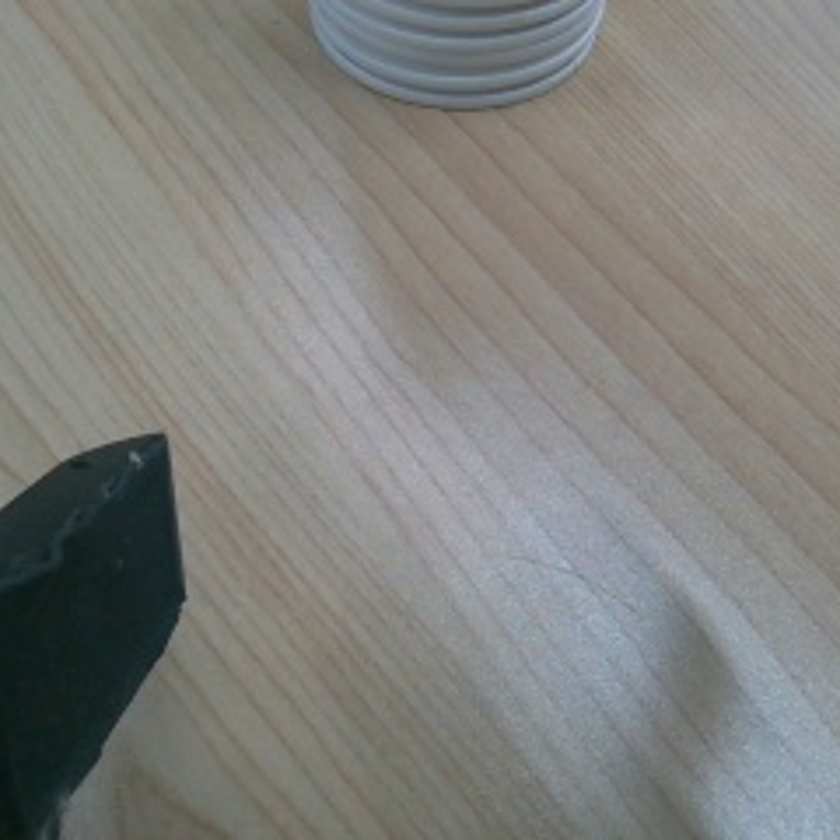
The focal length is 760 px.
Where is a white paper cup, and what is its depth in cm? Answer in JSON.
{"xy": [446, 54], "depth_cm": 16.6}
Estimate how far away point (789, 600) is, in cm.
13.0
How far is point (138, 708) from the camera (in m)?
0.118
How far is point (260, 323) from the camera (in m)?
0.150
